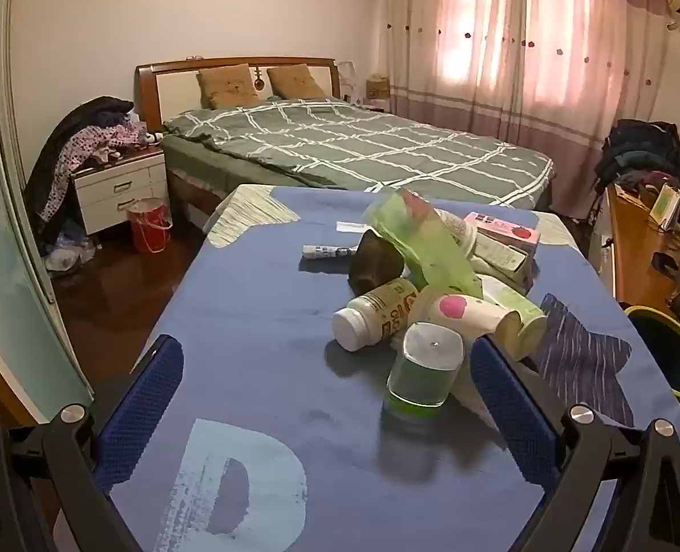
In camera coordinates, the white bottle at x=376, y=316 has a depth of 0.3 meters.
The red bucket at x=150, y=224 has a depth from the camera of 1.7 meters.
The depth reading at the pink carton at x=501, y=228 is 0.5 meters.
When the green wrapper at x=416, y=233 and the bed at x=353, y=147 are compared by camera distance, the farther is the bed.
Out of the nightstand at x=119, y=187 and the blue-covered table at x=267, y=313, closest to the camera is the blue-covered table.
